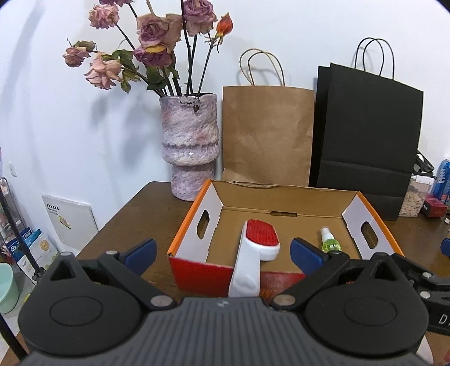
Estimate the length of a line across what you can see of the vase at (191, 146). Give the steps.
True span ≈ 12.2 cm
Opposite edges: (162, 148), (218, 146)
Span in the image = √((218 − 162)² + (148 − 146)²) = 56 px
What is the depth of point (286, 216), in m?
0.429
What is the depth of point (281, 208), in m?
0.433
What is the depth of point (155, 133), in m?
0.550
